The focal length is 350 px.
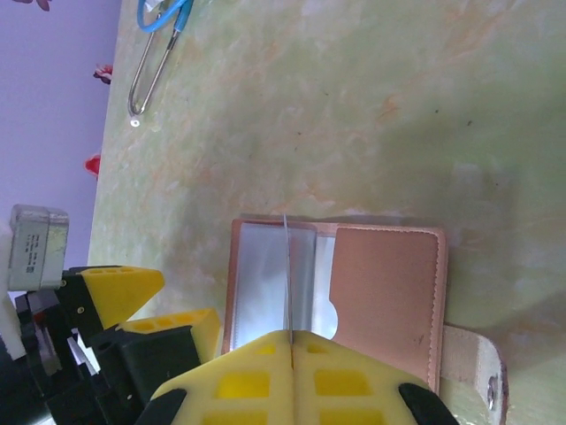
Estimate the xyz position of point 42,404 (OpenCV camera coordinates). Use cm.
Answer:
(-12.6, 10.0, 17.8)

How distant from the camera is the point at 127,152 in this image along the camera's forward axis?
479mm

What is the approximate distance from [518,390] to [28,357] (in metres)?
0.221

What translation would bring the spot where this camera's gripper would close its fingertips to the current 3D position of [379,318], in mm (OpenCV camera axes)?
(45, 16, 77)

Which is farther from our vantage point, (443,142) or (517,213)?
(443,142)

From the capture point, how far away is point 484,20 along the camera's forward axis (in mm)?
149

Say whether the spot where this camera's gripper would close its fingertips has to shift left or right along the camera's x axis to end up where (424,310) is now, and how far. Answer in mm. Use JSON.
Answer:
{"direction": "right", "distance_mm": 61}

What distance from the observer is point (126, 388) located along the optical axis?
171 millimetres

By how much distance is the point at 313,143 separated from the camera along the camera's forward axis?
0.217 m

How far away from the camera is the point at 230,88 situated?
0.297 m

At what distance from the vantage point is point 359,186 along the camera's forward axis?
0.189m

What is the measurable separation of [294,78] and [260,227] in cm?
10.5

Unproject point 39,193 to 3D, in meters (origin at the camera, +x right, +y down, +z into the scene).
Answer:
(-0.427, -0.034, 0.591)

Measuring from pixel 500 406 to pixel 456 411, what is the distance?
0.018 metres

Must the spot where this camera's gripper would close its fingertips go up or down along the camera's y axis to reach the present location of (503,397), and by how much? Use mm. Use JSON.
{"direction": "down", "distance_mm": 34}

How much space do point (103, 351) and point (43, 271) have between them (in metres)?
0.057

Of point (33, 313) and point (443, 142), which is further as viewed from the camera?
point (33, 313)

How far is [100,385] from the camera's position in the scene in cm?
16.9

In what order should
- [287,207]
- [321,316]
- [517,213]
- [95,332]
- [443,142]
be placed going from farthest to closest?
[95,332] → [287,207] → [321,316] → [443,142] → [517,213]

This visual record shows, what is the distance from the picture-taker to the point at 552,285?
123 mm

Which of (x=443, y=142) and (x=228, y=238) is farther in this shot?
(x=228, y=238)

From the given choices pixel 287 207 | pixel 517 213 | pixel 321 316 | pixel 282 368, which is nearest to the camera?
pixel 282 368

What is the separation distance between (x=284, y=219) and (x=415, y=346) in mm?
110

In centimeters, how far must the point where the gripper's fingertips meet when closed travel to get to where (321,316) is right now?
10.1

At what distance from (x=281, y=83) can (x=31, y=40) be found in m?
0.569

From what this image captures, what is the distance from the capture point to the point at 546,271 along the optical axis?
124mm

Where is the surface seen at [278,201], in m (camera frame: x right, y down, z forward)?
(-0.005, -0.008, 0.237)
